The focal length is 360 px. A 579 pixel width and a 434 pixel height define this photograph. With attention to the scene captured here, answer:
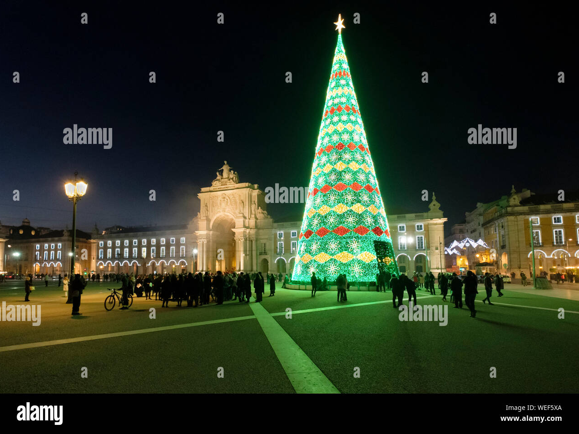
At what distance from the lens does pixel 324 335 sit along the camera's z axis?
829 cm

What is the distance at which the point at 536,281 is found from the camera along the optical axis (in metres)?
26.8

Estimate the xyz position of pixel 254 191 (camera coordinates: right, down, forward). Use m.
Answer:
(-6.00, -4.45, 61.81)

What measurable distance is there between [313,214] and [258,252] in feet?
129

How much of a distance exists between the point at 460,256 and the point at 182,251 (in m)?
53.6

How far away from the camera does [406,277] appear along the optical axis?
1446 centimetres

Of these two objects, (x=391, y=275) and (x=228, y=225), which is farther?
(x=228, y=225)

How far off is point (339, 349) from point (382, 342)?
107cm

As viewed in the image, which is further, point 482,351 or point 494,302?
point 494,302

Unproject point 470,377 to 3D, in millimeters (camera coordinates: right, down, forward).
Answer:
(2541, 2251, 5010)

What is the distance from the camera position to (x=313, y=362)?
592 cm

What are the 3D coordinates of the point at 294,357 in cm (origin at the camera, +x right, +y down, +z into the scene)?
(10, 247, 626)

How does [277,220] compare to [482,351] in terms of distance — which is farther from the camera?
[277,220]

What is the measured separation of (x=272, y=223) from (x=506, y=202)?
126ft

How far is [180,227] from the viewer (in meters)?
75.2

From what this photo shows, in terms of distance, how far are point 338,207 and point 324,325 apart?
1256cm

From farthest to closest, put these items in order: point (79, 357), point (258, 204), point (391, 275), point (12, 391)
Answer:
point (258, 204)
point (391, 275)
point (79, 357)
point (12, 391)

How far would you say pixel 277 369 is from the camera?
550 cm

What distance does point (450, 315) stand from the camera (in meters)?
11.7

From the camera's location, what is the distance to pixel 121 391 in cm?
460

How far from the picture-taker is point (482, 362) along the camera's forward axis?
5791 millimetres

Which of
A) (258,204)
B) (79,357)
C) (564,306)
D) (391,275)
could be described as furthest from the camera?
(258,204)
